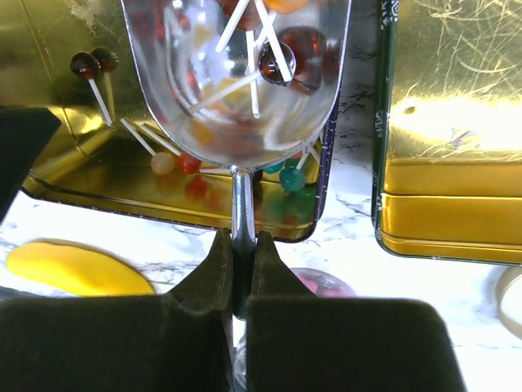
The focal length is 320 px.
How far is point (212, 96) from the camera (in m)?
0.112
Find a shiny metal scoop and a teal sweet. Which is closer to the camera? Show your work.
Shiny metal scoop: at (174, 34), depth ~ 10.3 cm
Teal sweet: at (292, 180), depth ~ 16.3 cm
Depths: 10.3 < 16.3
Closer to the camera: shiny metal scoop
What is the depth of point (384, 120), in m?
0.102
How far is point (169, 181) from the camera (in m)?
0.178
